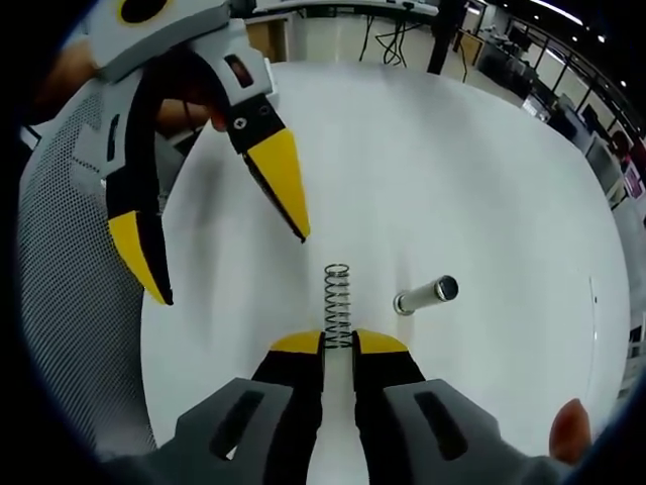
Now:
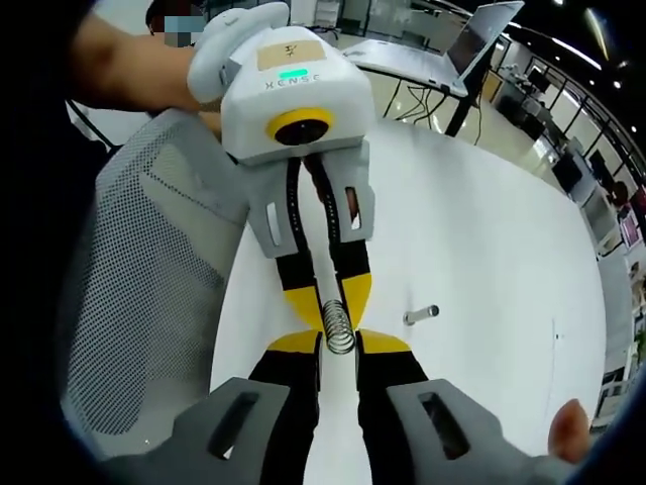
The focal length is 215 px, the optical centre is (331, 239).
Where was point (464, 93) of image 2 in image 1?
[434, 10]
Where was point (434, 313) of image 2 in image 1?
[446, 291]
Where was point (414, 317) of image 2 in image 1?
[411, 303]
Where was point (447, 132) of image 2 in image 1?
[428, 71]
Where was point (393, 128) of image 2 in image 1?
[358, 67]
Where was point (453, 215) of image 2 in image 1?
[451, 148]
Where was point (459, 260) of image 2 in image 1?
[472, 204]
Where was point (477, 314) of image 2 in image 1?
[510, 283]
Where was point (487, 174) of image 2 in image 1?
[482, 109]
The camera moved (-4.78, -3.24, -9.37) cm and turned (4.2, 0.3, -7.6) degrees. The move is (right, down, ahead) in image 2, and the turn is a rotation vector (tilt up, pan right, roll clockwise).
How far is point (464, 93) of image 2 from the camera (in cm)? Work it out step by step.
Same point in image 1: (434, 10)
Lens distortion: too large to triangulate
Depth ≈ 25.2 cm
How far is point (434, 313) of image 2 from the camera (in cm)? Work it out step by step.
Same point in image 1: (446, 291)
Lens distortion: too large to triangulate
Depth ≈ 17.1 cm
